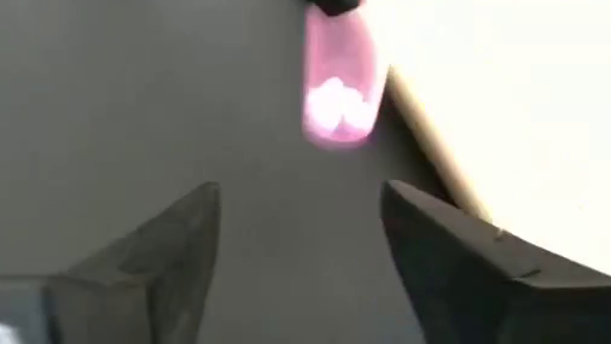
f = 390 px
In the eye-in-hand camera, how far vertically is the spot near (338,116) from the gripper's approach line, in m? No need to be exact. Leave out the unit. Positive means down.
Answer:
-0.02
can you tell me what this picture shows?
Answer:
a blurry view past two dark gripper fingers of a dark grey surface, with a pink translucent object that has something white in it near a pale board-like object on the right.
In which lateral direction, left or right, does the spot near (338,116) sit relative to the gripper?
Answer:
right
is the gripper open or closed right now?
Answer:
it's open
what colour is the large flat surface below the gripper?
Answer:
it's dark grey.
